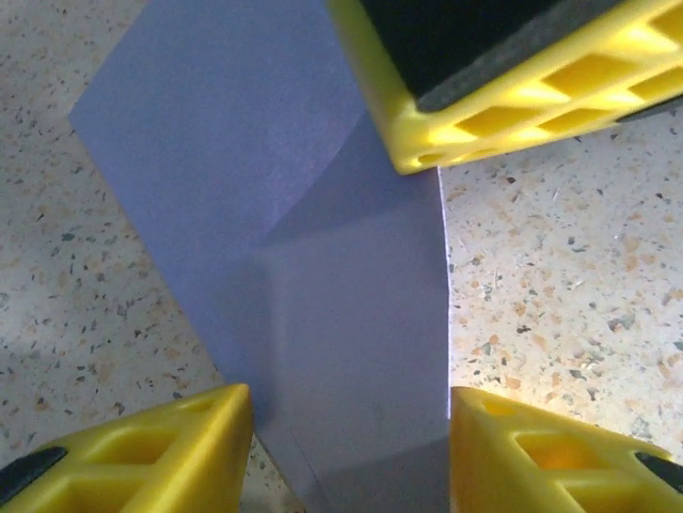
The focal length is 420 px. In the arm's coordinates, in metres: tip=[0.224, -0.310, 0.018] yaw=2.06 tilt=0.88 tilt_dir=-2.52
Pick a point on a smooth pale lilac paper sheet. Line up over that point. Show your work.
Smooth pale lilac paper sheet: at (224, 123)
Spot straight below the gripper: (347, 409)
Gap right in the image ≈ -0.036 m
Gap up in the image ≈ 0.079 m
Image right, in the arm's axes = (cos(yaw), sin(yaw)) = (cos(2.06), sin(2.06)) = (-0.470, 0.883)
Image up, in the arm's axes = (-sin(yaw), cos(yaw)) = (-0.883, -0.470)
Move = gap right · image right + gap up · image up = -0.036 · (-0.470, 0.883) + 0.079 · (-0.883, -0.470) = (-0.053, -0.069) m
New position = tip + move = (0.224, -0.310) + (-0.053, -0.069) = (0.171, -0.379) m
Length of the move = √((-0.053)² + (-0.069)²) = 0.087 m
Lined up before the move (within 0.02 m)? 0.087 ≥ 0.02, so no
